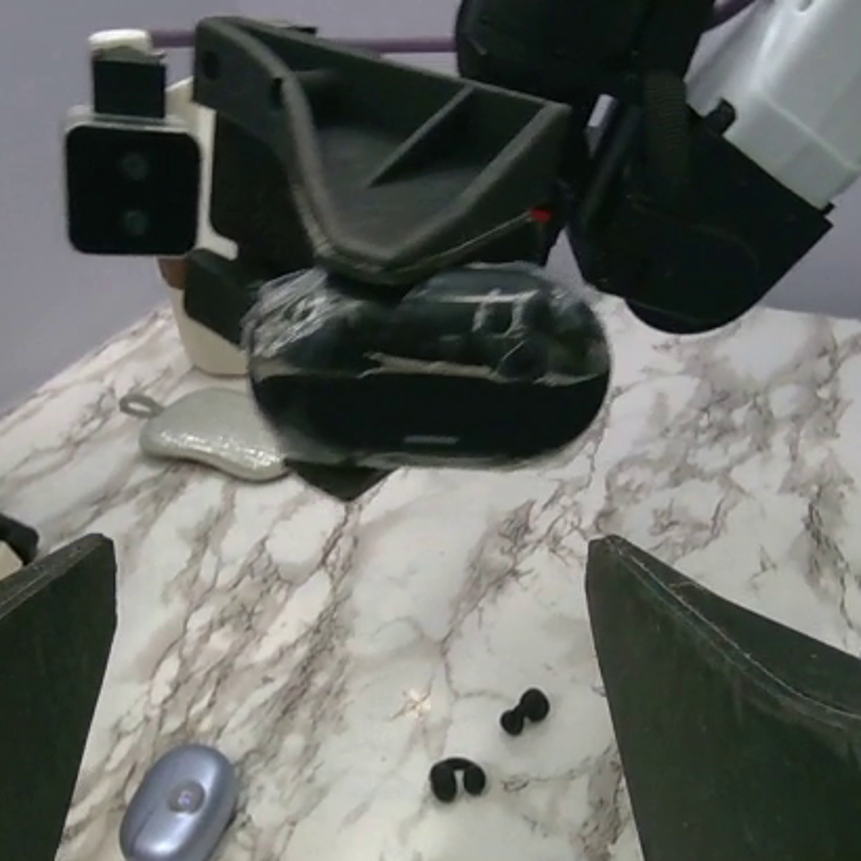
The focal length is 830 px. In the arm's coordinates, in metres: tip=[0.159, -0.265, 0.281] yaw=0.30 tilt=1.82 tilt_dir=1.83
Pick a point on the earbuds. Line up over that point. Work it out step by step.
Earbuds: pixel (423, 362)
Where the gripper would land: below the image
Error right in the image ≈ 0.019 m
Error up in the image ≈ 0.013 m
Image right, in the arm's axes = (cos(yaw), sin(yaw)) = (cos(0.30), sin(0.30)) = (0.955, 0.296)
Image up, in the arm's axes = (-sin(yaw), cos(yaw)) = (-0.296, 0.955)
Move = error right × image right + error up × image up = 0.019 × (0.955, 0.296) + 0.013 × (-0.296, 0.955) = (0.014, 0.018) m
Target = tip + move = (0.159, -0.265) + (0.014, 0.018) = (0.173, -0.247) m
Distance to move = √(0.014² + 0.018²) = 0.023 m
Lined up to begin with (within 0.02 m)? 0.023 ≥ 0.02, so no
